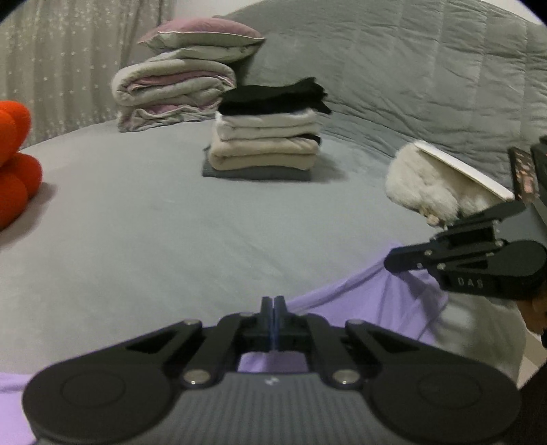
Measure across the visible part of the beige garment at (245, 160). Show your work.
Actual size ~ 18.6 cm
Edge pixels: (209, 159), (313, 164)
Apparent size = sqrt((313 - 209)**2 + (164 - 159)**2) = 104 px
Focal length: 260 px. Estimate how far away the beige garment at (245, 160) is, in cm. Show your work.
Depth = focal length * actual size / apparent size = 260 * 18.6 / 104 = 46.5 cm
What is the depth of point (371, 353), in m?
0.071
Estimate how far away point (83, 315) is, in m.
0.182
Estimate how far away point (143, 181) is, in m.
0.422
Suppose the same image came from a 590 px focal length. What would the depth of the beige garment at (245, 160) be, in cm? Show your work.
Depth = focal length * actual size / apparent size = 590 * 18.6 / 104 = 105.5 cm
